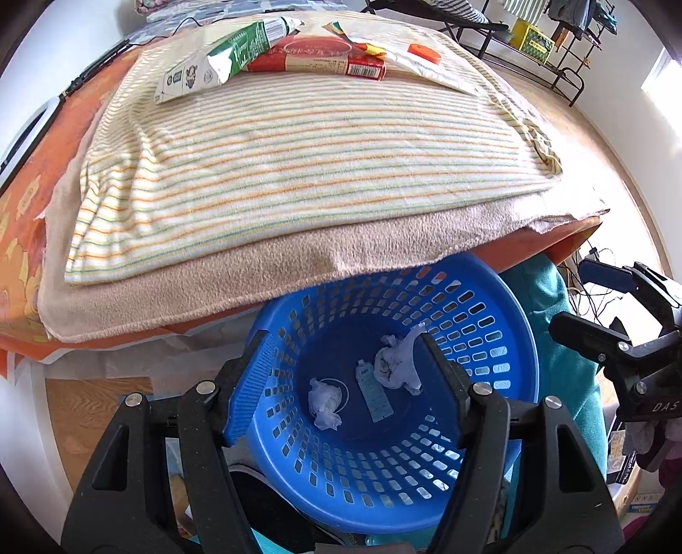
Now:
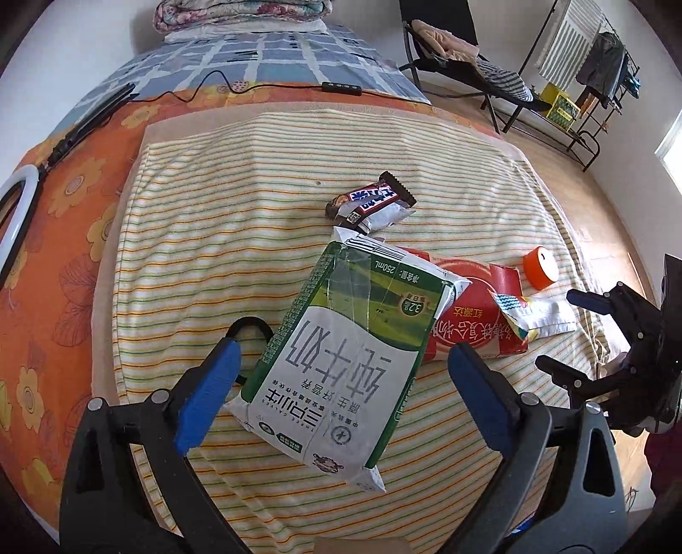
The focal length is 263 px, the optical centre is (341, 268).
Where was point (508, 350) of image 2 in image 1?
[358, 62]
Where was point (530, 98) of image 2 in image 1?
[483, 20]
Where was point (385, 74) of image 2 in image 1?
[329, 6]
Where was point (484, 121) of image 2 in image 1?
hidden
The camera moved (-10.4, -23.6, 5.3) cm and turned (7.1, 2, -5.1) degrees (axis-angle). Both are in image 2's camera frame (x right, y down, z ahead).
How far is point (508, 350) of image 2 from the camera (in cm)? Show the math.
Match in image 1: (358, 62)
Lens distortion: too large to triangulate
Depth by eye: about 16.7 cm
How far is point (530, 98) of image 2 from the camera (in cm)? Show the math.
Match in image 1: (483, 20)
Lens distortion: too large to triangulate
Depth by eye: about 72.3 cm
